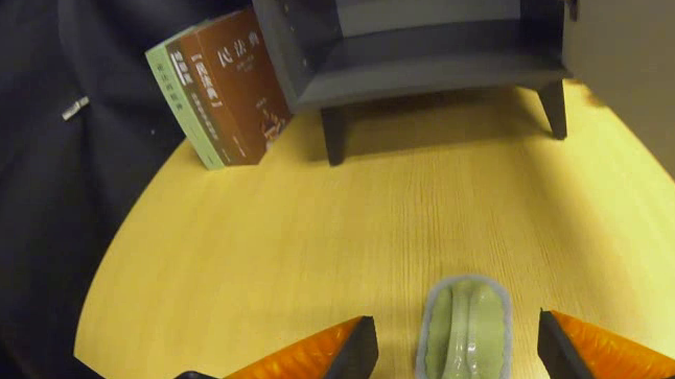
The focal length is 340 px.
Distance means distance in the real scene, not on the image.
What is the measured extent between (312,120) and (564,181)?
1.365ft

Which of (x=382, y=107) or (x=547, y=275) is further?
(x=382, y=107)

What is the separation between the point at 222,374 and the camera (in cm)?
28.3

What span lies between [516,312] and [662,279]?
14.3 cm

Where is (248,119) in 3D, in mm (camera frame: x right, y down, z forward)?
(-144, -118, 511)

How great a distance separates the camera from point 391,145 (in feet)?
1.49

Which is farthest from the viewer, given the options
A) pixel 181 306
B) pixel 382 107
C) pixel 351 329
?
pixel 382 107

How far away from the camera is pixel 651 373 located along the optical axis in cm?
5.2

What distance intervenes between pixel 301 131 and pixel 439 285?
38.6 centimetres

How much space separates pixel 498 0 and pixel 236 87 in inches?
17.72

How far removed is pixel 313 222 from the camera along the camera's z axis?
39.3cm

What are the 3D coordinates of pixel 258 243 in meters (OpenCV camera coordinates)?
(-0.098, 0.072, 0.401)

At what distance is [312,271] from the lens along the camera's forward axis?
13.39 inches

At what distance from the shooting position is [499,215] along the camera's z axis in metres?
0.31

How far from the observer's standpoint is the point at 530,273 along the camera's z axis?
25.3 cm

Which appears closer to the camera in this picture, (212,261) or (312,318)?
(312,318)

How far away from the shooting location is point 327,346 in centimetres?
11.9

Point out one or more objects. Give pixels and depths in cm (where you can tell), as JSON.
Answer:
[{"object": "green brush", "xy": [464, 338]}, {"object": "tabletop", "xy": [406, 206], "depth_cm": 36.4}]
